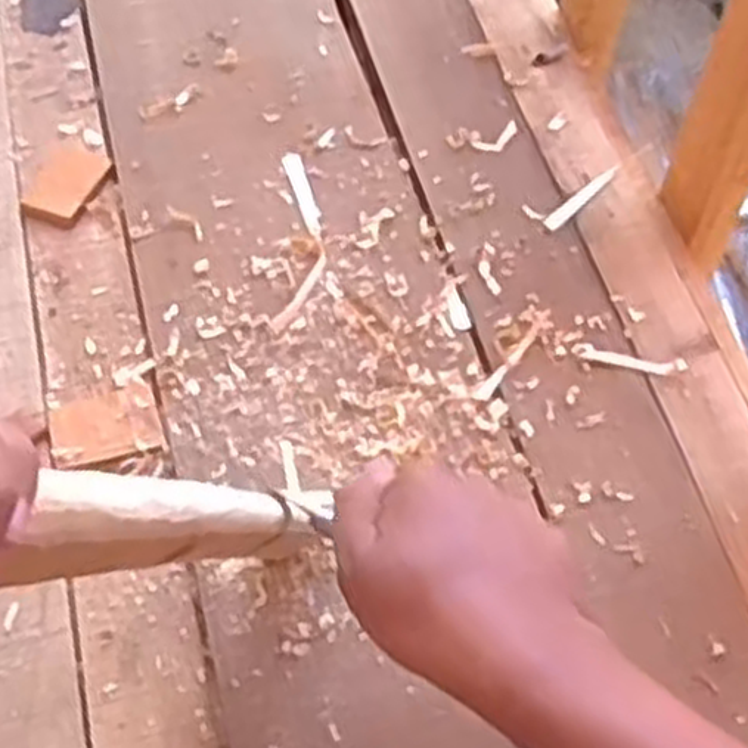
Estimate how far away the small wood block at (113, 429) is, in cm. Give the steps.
Endpoints: (49, 445), (158, 412)
Actual span ≈ 6.6 cm
Span in pixels = √((158 − 49)² + (445 − 412)²) = 114 px
Focal length ≈ 1110 px
Distance from the camera = focal length × actual span / span in pixels = 1110 × 6.6 / 114 = 64.3 cm
